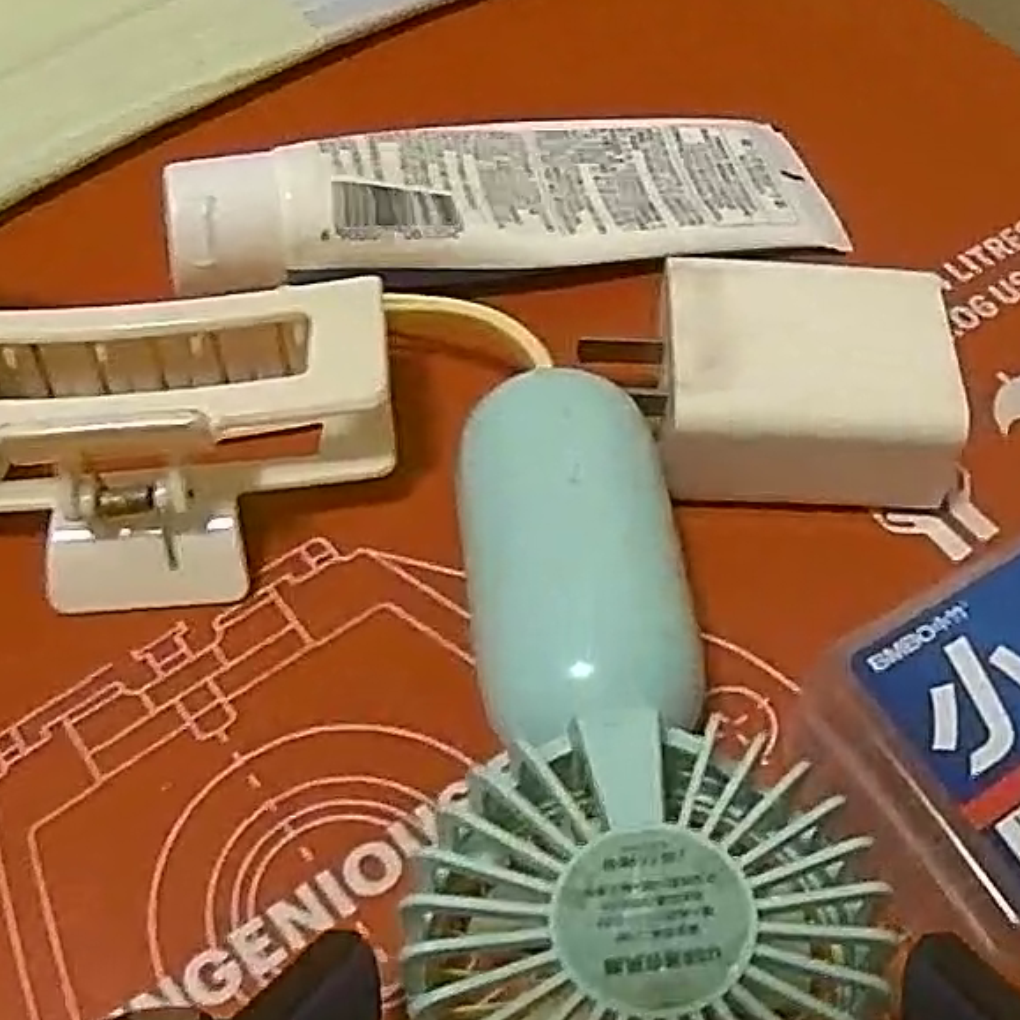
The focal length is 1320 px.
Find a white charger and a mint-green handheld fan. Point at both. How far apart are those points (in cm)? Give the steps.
White charger: at (798, 381), depth: about 21.7 cm
Mint-green handheld fan: at (642, 946), depth: about 14.7 cm
Offset across the image: about 8.3 cm
Depth offset = 21.7 - 14.7 = 7.0 cm
Straight-line distance = sqrt(offset across the image^2 + depth offset^2) = sqrt(8.3^2 + 7.0^2) = 10.9 cm
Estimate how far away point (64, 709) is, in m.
0.202
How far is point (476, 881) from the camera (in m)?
0.152
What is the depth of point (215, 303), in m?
0.214
